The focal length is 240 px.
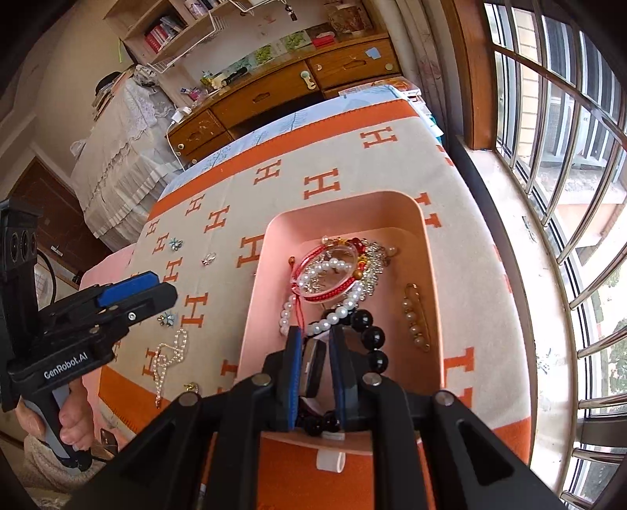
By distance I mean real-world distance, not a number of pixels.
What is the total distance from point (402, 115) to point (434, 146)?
10.3 cm

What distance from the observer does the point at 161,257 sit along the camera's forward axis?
1.243 feet

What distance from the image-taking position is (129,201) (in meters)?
1.24

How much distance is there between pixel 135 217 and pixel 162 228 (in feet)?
4.51

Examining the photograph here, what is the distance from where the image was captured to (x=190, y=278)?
303mm

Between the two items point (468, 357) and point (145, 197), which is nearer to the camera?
point (468, 357)

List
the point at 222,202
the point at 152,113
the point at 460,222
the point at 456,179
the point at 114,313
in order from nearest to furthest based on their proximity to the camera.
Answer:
the point at 114,313 → the point at 460,222 → the point at 456,179 → the point at 222,202 → the point at 152,113

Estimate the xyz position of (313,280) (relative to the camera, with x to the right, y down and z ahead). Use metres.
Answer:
(-0.001, 0.008, 0.197)

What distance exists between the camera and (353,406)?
0.220 feet

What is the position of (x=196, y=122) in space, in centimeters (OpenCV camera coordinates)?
(-57.6, -72.1, 90.9)

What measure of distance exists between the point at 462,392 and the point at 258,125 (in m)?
1.22

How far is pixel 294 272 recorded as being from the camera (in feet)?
0.67

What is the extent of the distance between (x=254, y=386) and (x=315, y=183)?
25.8cm

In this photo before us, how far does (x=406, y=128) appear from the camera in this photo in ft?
0.89

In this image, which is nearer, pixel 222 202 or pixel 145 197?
pixel 222 202

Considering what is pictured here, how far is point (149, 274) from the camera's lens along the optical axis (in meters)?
0.17

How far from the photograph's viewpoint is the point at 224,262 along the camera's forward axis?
0.934 ft

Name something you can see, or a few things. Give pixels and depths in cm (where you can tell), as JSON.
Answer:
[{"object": "peach plastic tray", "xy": [424, 252], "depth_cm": 14.2}, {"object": "black bead band", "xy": [314, 360]}]
